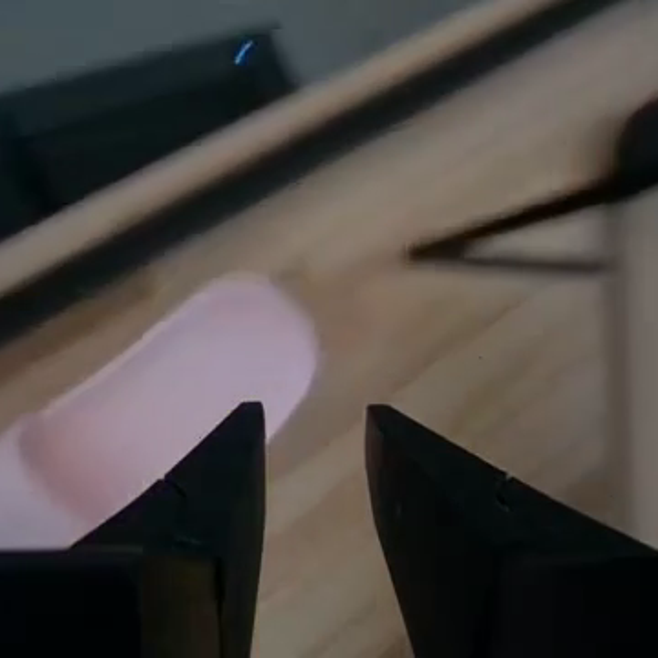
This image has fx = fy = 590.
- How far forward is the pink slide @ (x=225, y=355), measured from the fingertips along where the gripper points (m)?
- Approximately 0.170 meters.
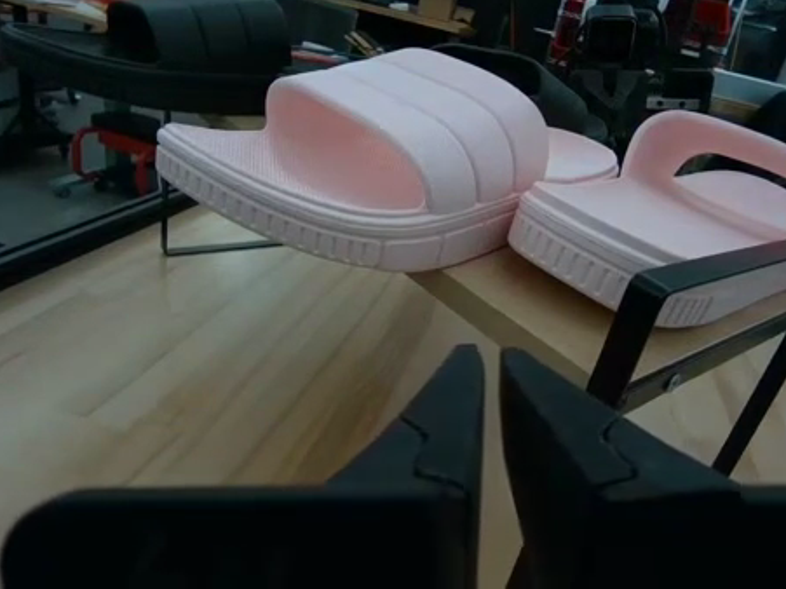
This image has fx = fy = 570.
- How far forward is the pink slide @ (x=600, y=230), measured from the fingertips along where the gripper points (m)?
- Approximately 0.080 meters.
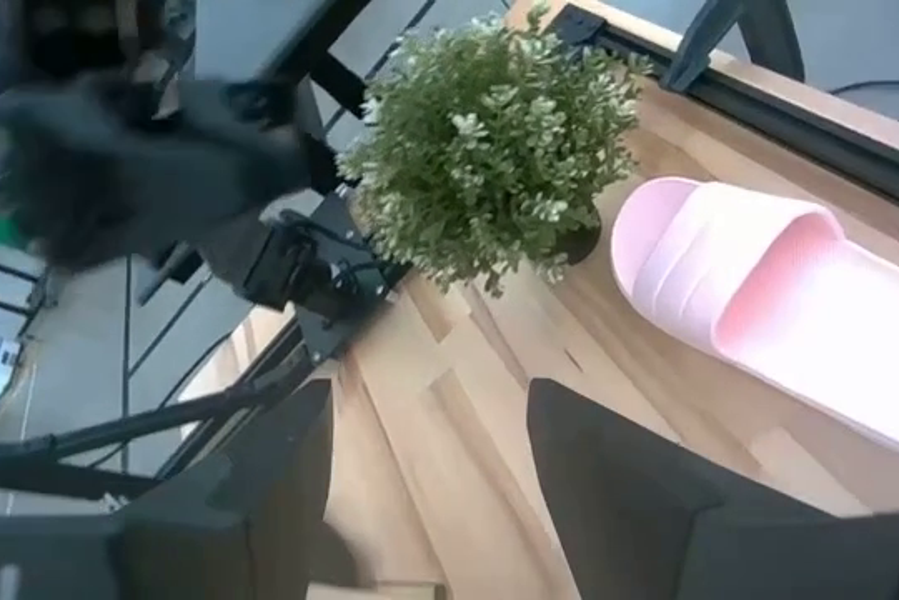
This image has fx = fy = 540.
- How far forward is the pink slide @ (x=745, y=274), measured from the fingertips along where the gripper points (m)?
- Approximately 0.187 meters.
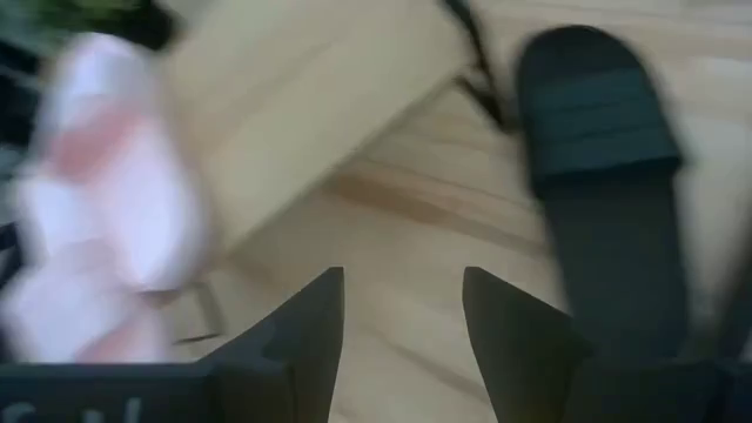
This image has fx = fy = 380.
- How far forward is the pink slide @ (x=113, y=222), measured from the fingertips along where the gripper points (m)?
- Approximately 0.178 meters.
